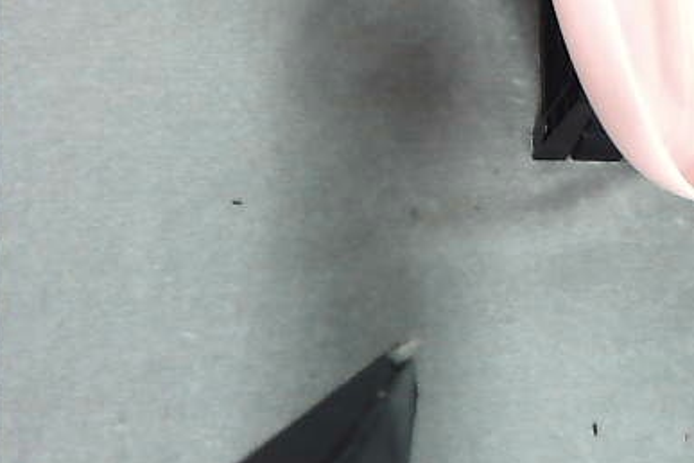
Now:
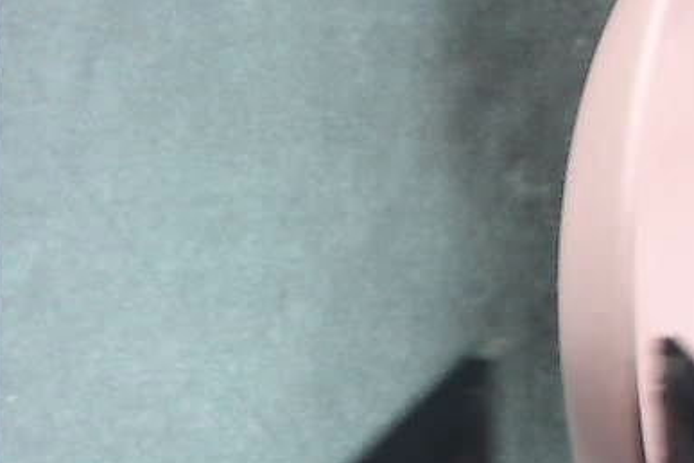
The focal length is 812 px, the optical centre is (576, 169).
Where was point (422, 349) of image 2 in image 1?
[367, 64]
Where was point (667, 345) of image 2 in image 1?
on the gripper
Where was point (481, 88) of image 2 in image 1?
out of view
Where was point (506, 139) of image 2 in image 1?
out of view
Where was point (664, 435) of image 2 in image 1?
on the gripper
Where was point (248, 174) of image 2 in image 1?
out of view
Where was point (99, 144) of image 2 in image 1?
out of view
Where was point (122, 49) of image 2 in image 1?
out of view
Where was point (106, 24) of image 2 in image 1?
out of view
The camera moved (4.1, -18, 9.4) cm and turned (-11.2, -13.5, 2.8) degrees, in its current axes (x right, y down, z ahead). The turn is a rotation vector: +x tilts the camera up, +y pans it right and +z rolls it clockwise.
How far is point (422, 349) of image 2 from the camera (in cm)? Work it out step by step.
In image 1: (367, 64)
Lens distortion: small
With the camera's turn undone = (367, 64) rotated by (11.2, 13.5, -2.8) degrees = (550, -92)
Parallax in y = -92 − 349 = -441 px
Pixels from centre = -92 − 169 = -261 px
Depth = (focal length × move down − pixels from centre × move ahead) / parallax = (812 × (-18) − (-261) × 9.4) / (-441) = (-14616 − (-2453.4)) / (-441) = -12162.6 / (-441) = 27.6 cm
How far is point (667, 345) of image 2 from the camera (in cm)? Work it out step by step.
In image 1: it moves with the camera, so can't triangulate
Depth ≈ 11.7 cm
